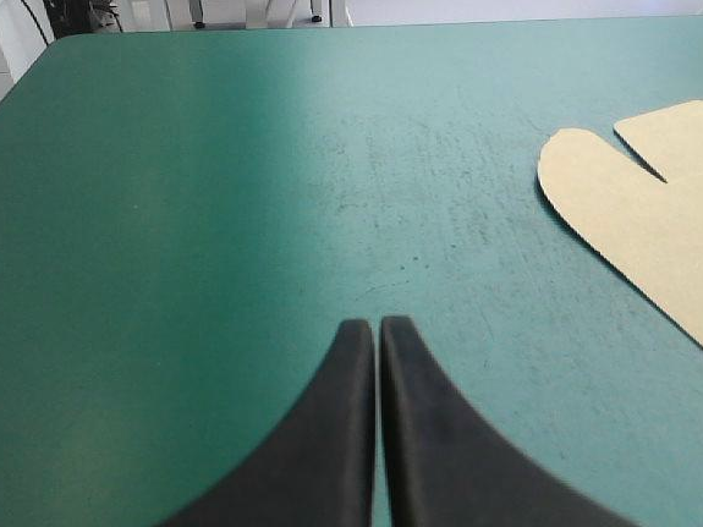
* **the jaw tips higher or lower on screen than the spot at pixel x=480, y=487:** higher
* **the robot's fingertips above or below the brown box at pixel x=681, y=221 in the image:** below
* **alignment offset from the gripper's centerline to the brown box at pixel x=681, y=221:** 0.225 meters to the right, 0.096 meters down
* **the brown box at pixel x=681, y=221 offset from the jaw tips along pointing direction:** 0.303 meters
